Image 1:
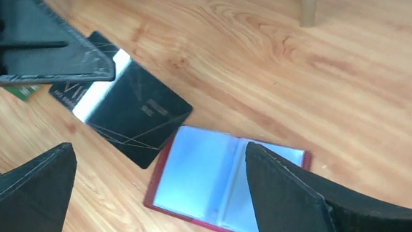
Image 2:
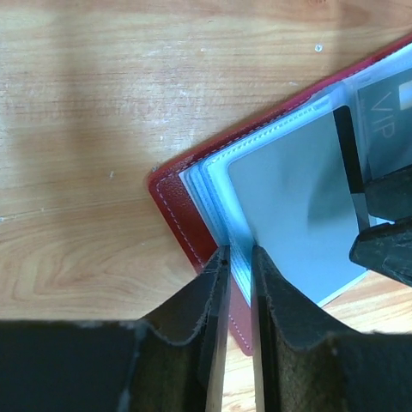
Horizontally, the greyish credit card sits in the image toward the right.
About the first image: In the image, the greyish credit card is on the left.
